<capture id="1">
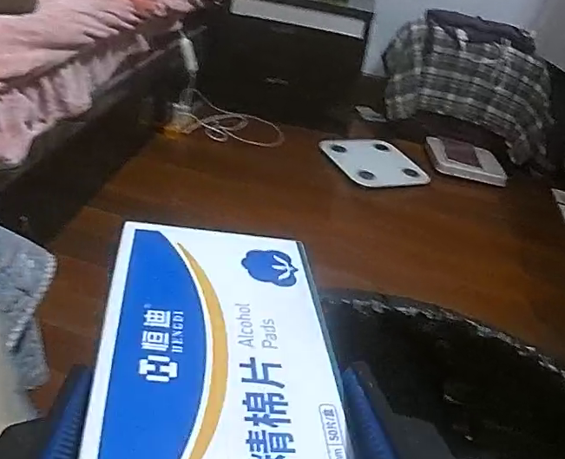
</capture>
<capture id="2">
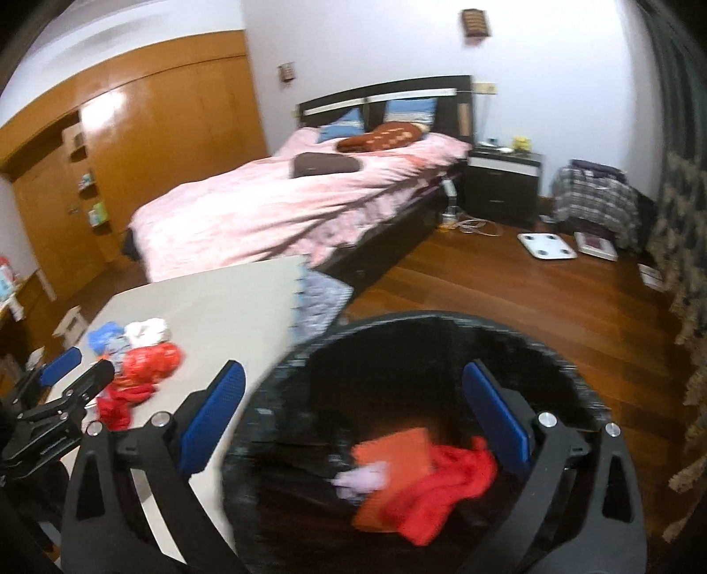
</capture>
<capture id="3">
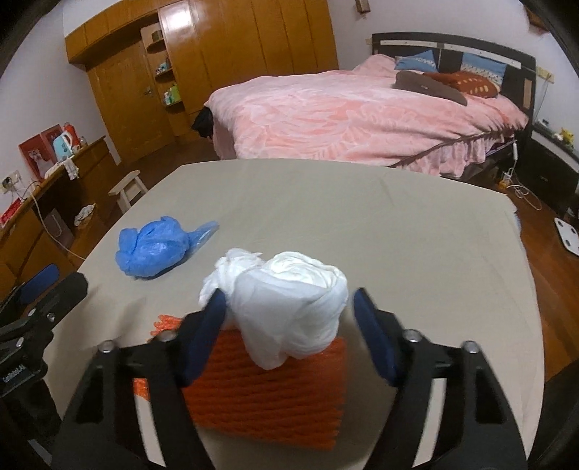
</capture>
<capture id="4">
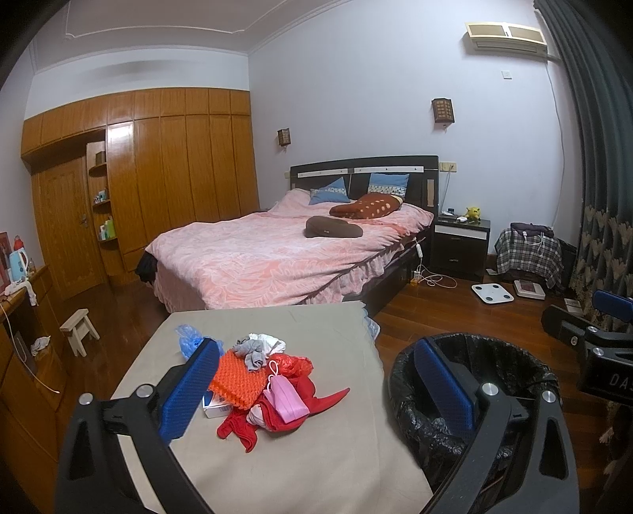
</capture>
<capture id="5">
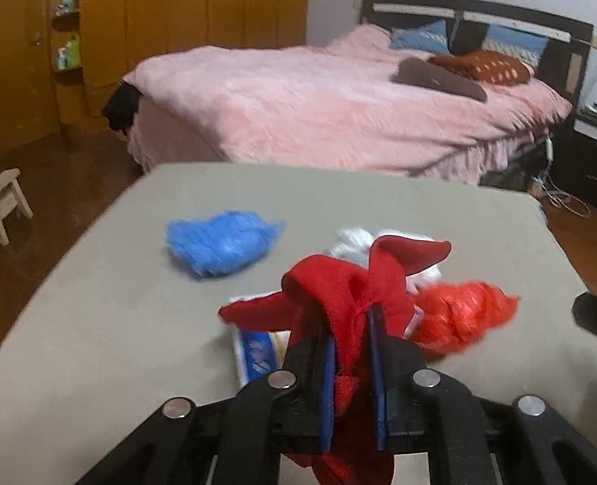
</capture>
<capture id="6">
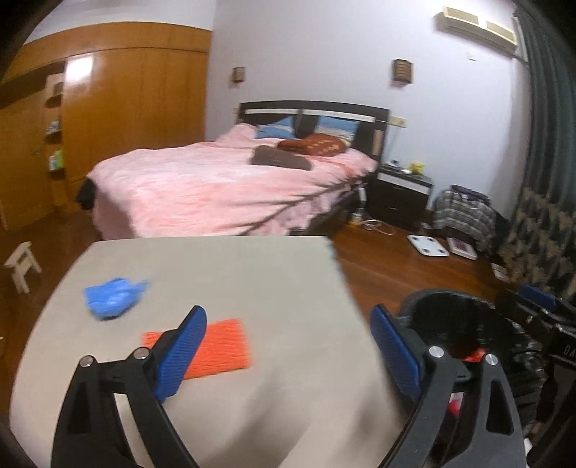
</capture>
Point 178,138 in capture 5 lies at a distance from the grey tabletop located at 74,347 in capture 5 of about 79cm.
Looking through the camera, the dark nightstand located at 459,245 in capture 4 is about 169cm away.
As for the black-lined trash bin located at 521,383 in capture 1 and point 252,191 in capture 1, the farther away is point 252,191 in capture 1.
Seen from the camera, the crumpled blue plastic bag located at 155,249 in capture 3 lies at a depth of 17cm.
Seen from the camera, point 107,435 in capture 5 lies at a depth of 17cm.
